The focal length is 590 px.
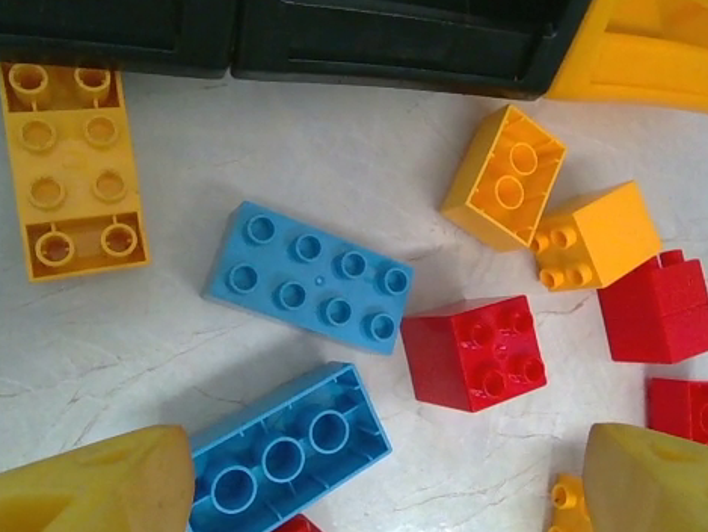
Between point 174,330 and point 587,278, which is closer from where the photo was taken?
point 174,330

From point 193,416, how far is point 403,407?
75 mm

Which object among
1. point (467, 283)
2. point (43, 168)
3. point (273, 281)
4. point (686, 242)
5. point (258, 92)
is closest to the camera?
point (43, 168)

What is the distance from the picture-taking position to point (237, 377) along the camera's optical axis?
0.200 metres

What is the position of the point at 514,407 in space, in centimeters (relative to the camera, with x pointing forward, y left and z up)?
(24.0, -6.5, -5.7)

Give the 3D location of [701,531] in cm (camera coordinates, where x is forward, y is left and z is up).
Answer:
(6.1, -3.6, -2.7)

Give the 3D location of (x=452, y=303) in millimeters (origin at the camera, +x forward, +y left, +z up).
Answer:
(232, -39, -14)

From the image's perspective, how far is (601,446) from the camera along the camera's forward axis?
0.086 metres

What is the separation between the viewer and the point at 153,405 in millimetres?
190

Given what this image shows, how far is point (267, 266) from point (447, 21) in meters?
0.100

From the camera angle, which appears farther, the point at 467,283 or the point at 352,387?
the point at 467,283

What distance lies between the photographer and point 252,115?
211 millimetres

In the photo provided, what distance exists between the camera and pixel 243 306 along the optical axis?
184 millimetres

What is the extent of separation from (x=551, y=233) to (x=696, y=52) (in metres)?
0.103

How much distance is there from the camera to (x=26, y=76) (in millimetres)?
167

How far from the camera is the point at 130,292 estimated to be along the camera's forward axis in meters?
0.190

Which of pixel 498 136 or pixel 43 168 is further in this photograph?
pixel 498 136

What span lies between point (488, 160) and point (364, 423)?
4.11 inches

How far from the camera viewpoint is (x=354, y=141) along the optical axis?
225 mm

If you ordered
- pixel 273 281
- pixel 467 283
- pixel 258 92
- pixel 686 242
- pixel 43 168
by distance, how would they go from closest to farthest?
pixel 43 168
pixel 273 281
pixel 258 92
pixel 467 283
pixel 686 242

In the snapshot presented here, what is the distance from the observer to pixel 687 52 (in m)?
0.237

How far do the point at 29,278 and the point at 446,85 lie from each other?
0.145 m

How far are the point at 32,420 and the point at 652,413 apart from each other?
24.4 centimetres
